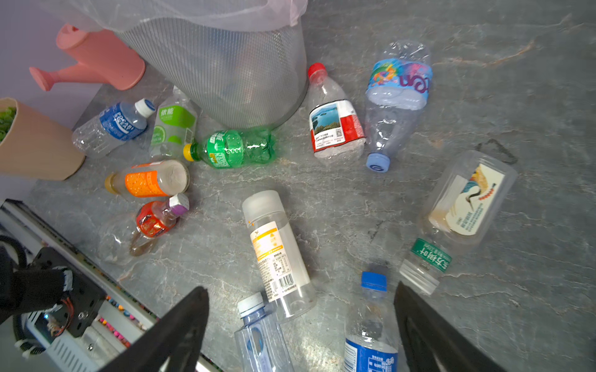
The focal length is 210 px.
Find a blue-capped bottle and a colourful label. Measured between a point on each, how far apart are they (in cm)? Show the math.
Blue-capped bottle: pixel (121, 121), depth ≈ 41.5 cm
Colourful label: pixel (396, 73), depth ≈ 31.2 cm
Offset across the image ≈ 50.1 cm
Depth offset = 41.5 - 31.2 = 10.3 cm
Total distance = sqrt(offset across the image^2 + depth offset^2) = sqrt(50.1^2 + 10.3^2) = 51.1 cm
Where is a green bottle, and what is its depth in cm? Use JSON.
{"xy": [232, 149], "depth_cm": 33.0}
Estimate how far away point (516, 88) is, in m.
0.314
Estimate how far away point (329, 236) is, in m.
0.312
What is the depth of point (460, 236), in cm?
22.9
